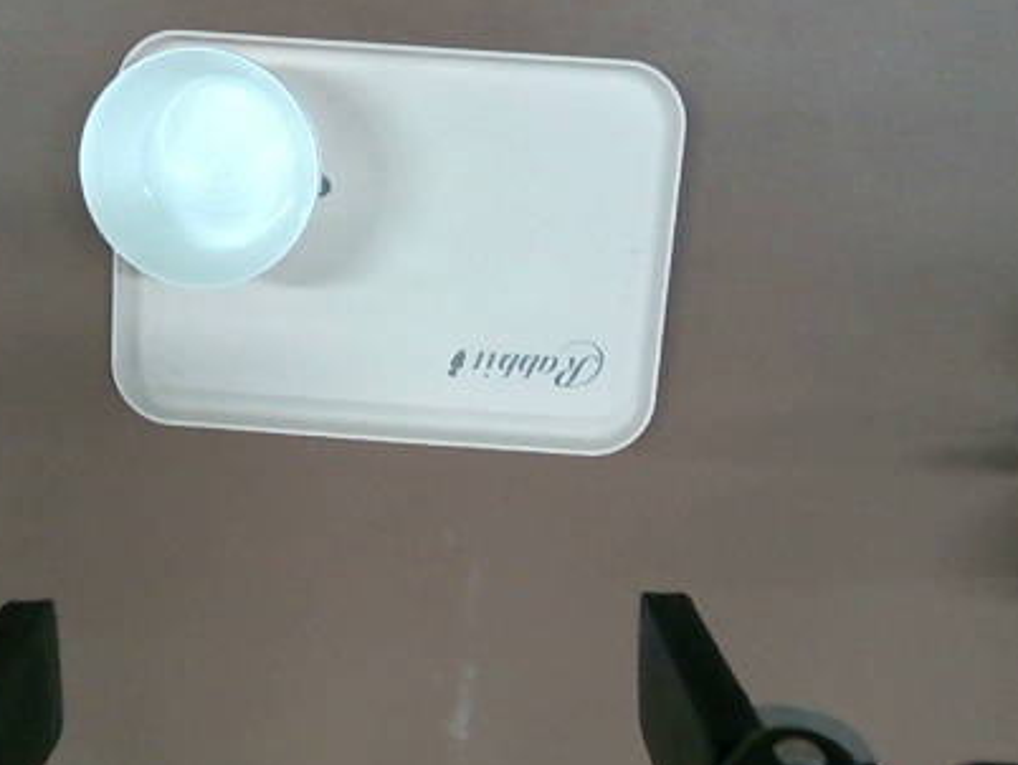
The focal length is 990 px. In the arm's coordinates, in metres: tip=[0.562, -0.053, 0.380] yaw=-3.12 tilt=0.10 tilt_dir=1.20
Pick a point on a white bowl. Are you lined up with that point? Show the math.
White bowl: at (201, 176)
Going straight down, the gripper lands at: (423, 231)
Offset right in the image ≈ -0.118 m
Offset up in the image ≈ 0.036 m
Image right, in the arm's axes = (cos(yaw), sin(yaw)) = (cos(-3.12), sin(-3.12)) = (-1.000, -0.022)
Image up, in the arm's axes = (-sin(yaw), cos(yaw)) = (0.022, -1.000)
Move = offset right * image right + offset up * image up = -0.118 * (-1.000, -0.022) + 0.036 * (0.022, -1.000) = (0.119, -0.033) m
New position = tip + move = (0.562, -0.053) + (0.119, -0.033) = (0.681, -0.086) m
Distance to move = sqrt(0.119^2 + (-0.033)^2) = 0.123 m
Lined up (within 0.02 m)? 0.123 >= 0.02, so no
